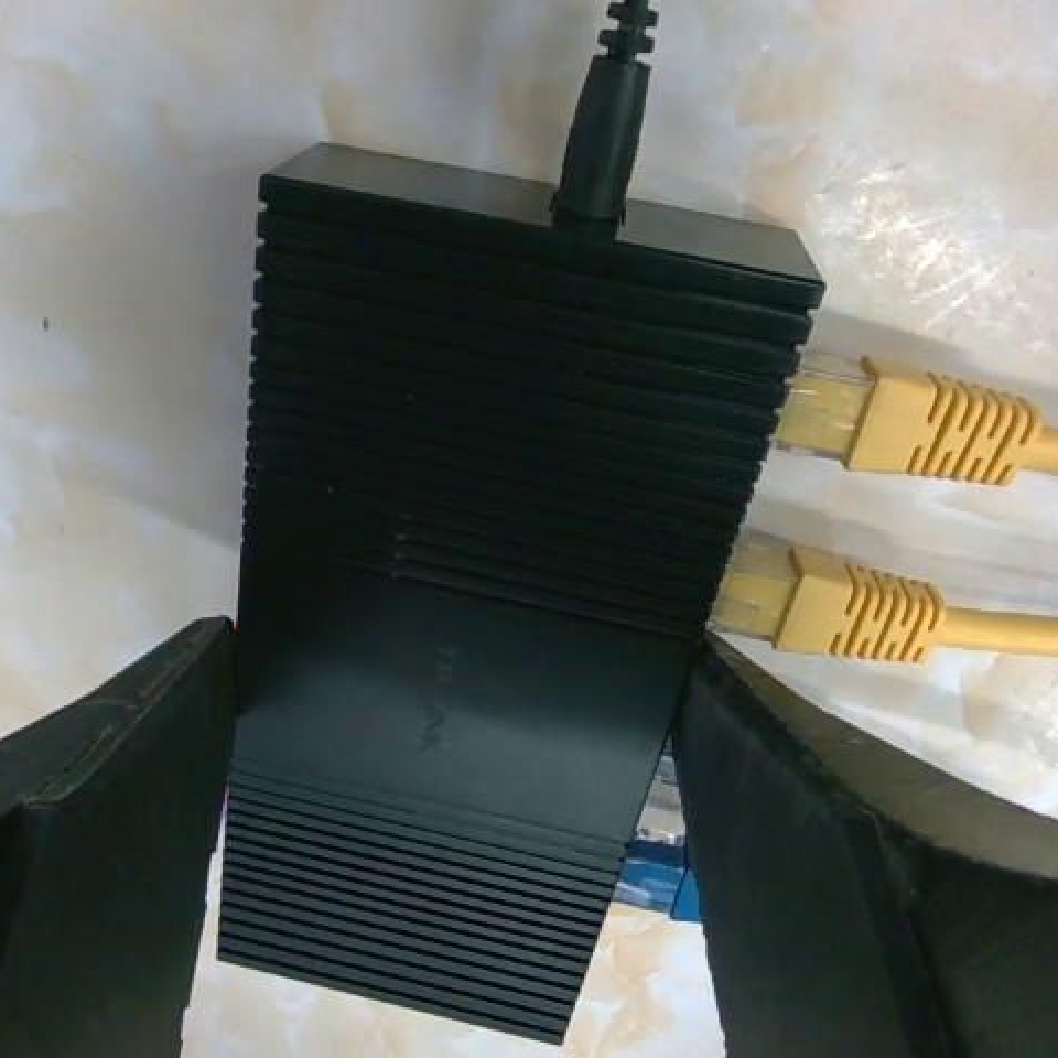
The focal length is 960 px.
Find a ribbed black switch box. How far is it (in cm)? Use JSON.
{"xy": [521, 373], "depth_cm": 11.4}
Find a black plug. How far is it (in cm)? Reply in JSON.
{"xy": [607, 126], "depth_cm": 10.8}
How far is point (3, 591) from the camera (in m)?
0.18
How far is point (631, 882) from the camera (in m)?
0.16
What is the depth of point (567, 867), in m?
0.15
